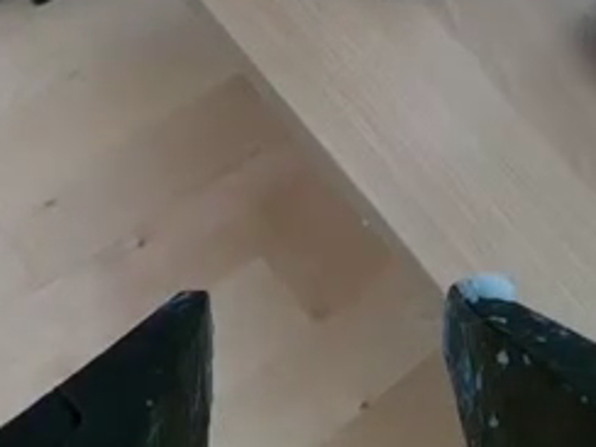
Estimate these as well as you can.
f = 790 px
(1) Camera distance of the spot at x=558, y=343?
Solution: About 8.8 cm.
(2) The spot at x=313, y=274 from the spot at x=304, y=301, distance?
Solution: About 1.6 cm.
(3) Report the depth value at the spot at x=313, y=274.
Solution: About 42.1 cm.
